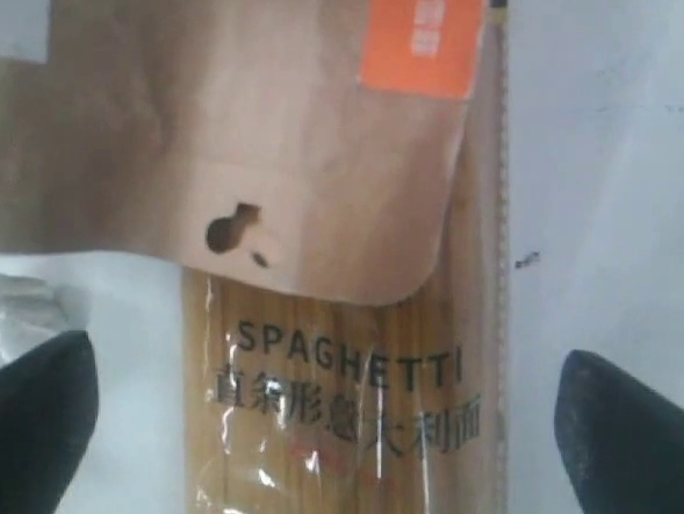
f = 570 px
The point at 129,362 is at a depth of 6.6 in.
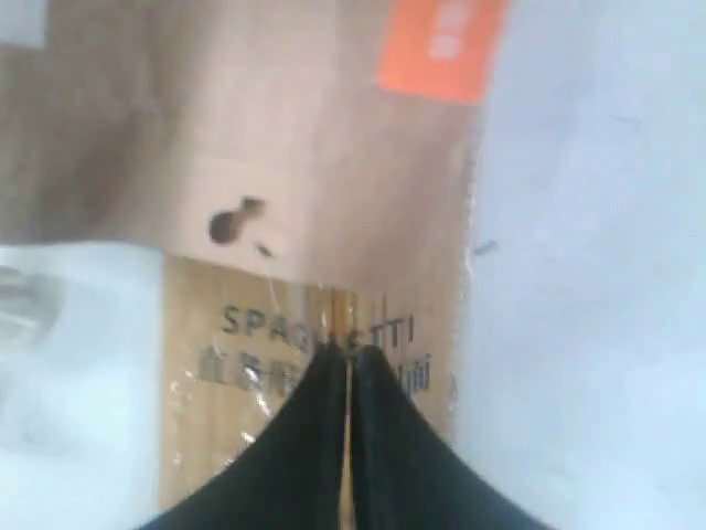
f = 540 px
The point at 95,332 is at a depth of 6.4 in.
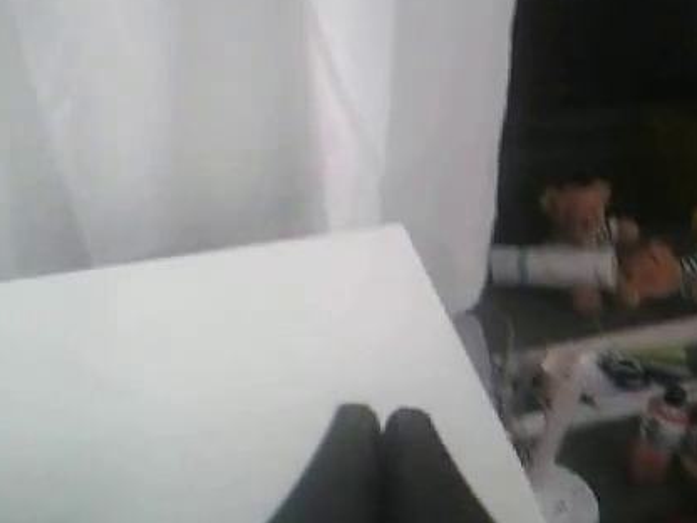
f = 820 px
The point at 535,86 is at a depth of 71.9 in.
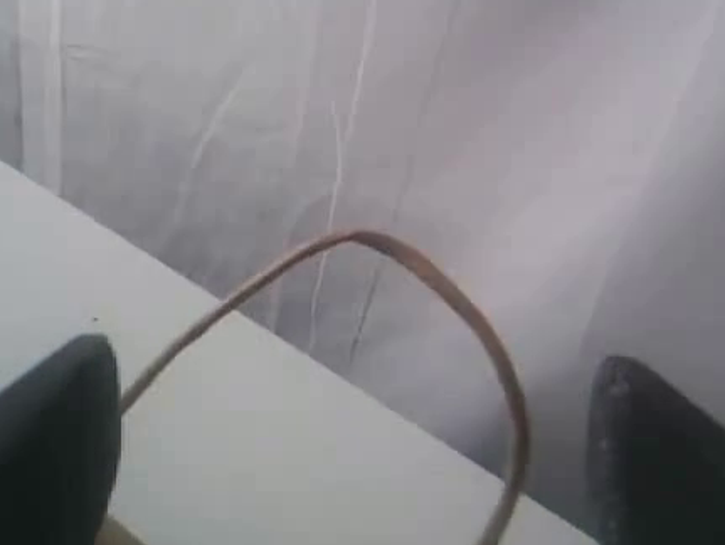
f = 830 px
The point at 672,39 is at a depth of 17.8 in.
